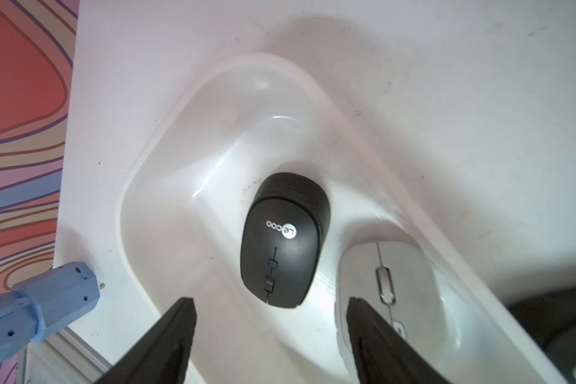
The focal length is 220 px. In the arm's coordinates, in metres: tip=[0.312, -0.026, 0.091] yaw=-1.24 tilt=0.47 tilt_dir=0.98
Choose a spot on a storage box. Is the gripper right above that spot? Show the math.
Storage box: at (160, 139)
Where the gripper would land: (292, 259)
Gap right in the image ≈ -0.079 m
Gap up in the image ≈ 0.076 m
Image right, in the arm's axes = (cos(yaw), sin(yaw)) = (cos(-1.24), sin(-1.24)) = (0.325, -0.946)
Image up, in the arm's axes = (-sin(yaw), cos(yaw)) = (0.946, 0.325)
Move = gap right * image right + gap up * image up = -0.079 * (0.325, -0.946) + 0.076 * (0.946, 0.325) = (0.046, 0.099) m
Goal = tip + move = (0.312, -0.026) + (0.046, 0.099) = (0.358, 0.073) m
Length of the move = sqrt(0.046^2 + 0.099^2) = 0.109 m
Lined up (within 0.02 m)? 0.109 >= 0.02, so no
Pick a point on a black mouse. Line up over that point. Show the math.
Black mouse: at (282, 239)
Where the gripper would land: (292, 259)
Gap right in the image ≈ -0.007 m
Gap up in the image ≈ 0.013 m
Image right, in the arm's axes = (cos(yaw), sin(yaw)) = (cos(-1.24), sin(-1.24)) = (0.325, -0.946)
Image up, in the arm's axes = (-sin(yaw), cos(yaw)) = (0.946, 0.325)
Move = gap right * image right + gap up * image up = -0.007 * (0.325, -0.946) + 0.013 * (0.946, 0.325) = (0.010, 0.011) m
Goal = tip + move = (0.312, -0.026) + (0.010, 0.011) = (0.322, -0.015) m
Length of the move = sqrt(0.010^2 + 0.011^2) = 0.015 m
Lined up before moving (within 0.02 m)? 0.015 < 0.02, so yes
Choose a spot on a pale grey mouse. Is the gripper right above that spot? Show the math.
Pale grey mouse: at (386, 283)
Where the gripper would land: (292, 259)
Gap right in the image ≈ 0.058 m
Gap up in the image ≈ -0.006 m
Image right, in the arm's axes = (cos(yaw), sin(yaw)) = (cos(-1.24), sin(-1.24)) = (0.325, -0.946)
Image up, in the arm's axes = (-sin(yaw), cos(yaw)) = (0.946, 0.325)
Move = gap right * image right + gap up * image up = 0.058 * (0.325, -0.946) + (-0.006) * (0.946, 0.325) = (0.013, -0.057) m
Goal = tip + move = (0.312, -0.026) + (0.013, -0.057) = (0.325, -0.083) m
Length of the move = sqrt(0.013^2 + (-0.057)^2) = 0.058 m
Lined up (within 0.02 m)? 0.058 >= 0.02, so no
